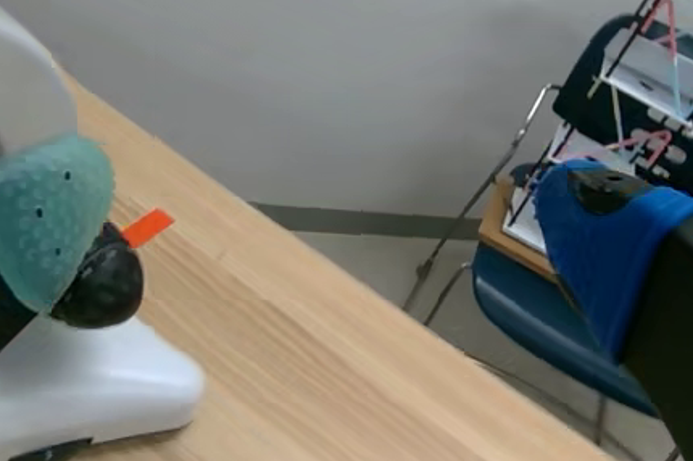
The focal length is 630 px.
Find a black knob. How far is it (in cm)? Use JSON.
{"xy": [100, 299], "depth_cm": 29.9}
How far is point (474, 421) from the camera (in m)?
0.481
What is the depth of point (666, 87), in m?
0.987
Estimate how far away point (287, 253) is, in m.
0.546
